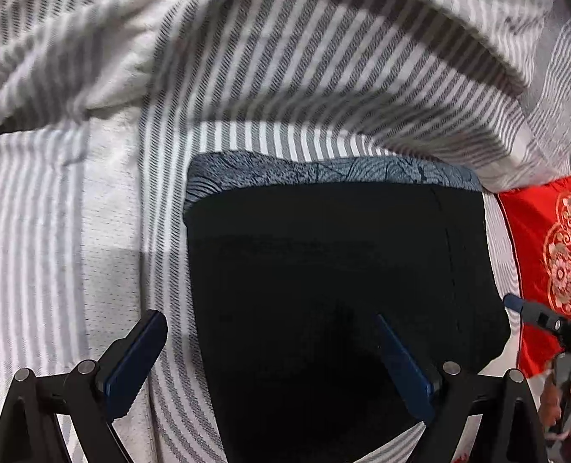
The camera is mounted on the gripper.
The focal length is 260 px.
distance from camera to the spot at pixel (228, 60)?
around 15.7 cm
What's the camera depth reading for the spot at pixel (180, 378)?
around 15.2 cm
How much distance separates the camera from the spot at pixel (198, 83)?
around 17.3 cm
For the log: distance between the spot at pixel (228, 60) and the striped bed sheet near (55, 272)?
around 19.7 cm
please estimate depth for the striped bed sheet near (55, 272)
around 12.7 cm
